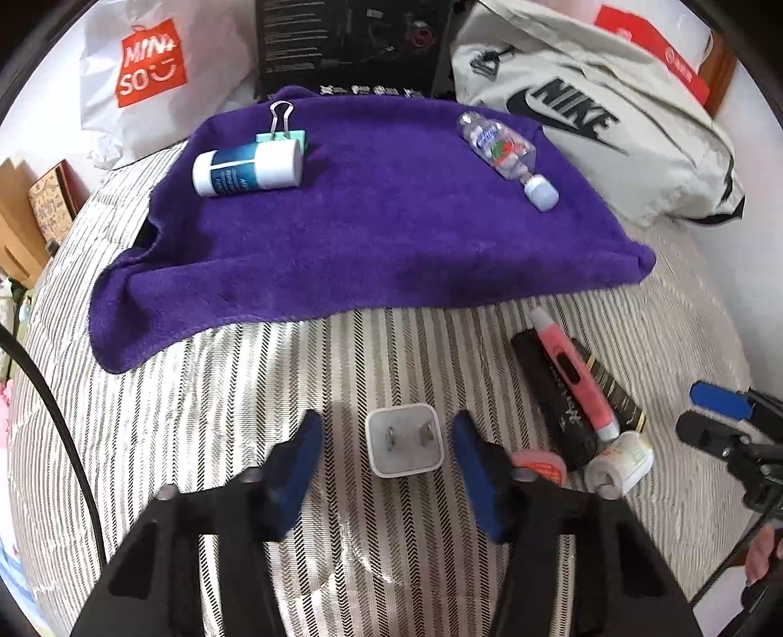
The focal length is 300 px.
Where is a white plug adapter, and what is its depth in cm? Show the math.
Pixel: (405, 445)
Edges: (367, 446), (441, 435)
Size in the image = sqrt((441 - 367)**2 + (446 - 435)**2) = 75 px
Real size ~ 3.3 cm
Depth = focal length * real size / size in the image = 300 * 3.3 / 75 = 13.2 cm
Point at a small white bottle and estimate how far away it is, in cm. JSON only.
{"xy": [619, 463], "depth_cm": 10.1}
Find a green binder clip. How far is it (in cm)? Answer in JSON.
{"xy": [281, 128], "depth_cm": 19.2}
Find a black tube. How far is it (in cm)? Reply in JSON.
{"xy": [553, 400], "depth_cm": 13.2}
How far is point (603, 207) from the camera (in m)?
0.177
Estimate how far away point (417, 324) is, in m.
0.154
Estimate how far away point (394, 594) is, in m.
0.096
